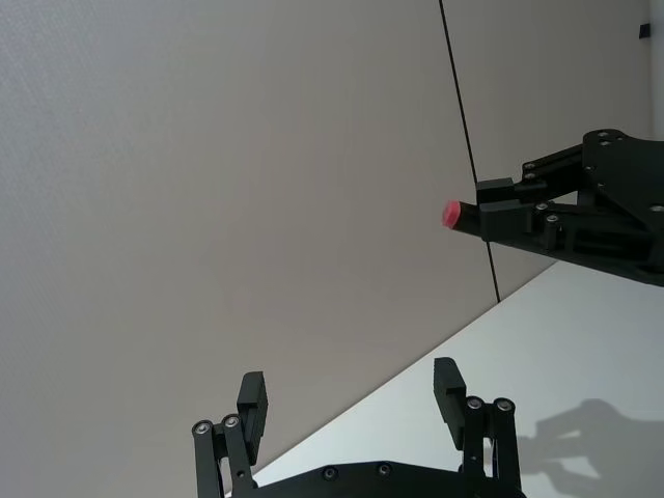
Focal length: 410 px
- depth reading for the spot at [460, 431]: 0.154 m.
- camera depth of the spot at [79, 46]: 0.267 m.
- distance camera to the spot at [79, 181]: 0.276 m.
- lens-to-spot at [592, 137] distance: 0.200 m.
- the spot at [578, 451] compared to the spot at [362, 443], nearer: The spot at [578, 451].
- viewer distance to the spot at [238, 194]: 0.331 m.
